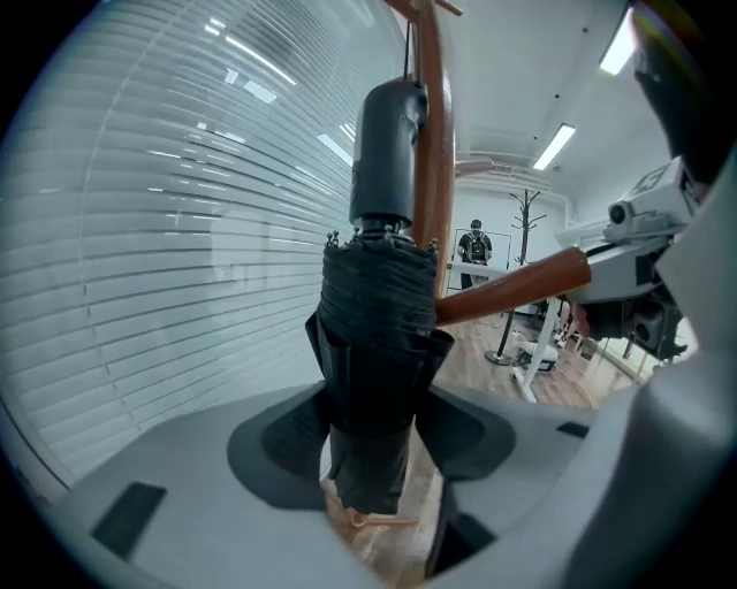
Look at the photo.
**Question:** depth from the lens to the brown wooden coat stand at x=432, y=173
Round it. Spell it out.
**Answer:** four inches

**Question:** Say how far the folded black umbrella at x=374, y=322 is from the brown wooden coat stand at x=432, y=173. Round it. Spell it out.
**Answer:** four inches

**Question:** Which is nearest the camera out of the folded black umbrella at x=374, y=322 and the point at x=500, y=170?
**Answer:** the folded black umbrella at x=374, y=322

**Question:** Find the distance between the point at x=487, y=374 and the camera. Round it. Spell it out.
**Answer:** fifty-three inches

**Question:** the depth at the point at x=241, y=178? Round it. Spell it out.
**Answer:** seven inches

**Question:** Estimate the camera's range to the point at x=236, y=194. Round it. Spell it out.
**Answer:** seven inches

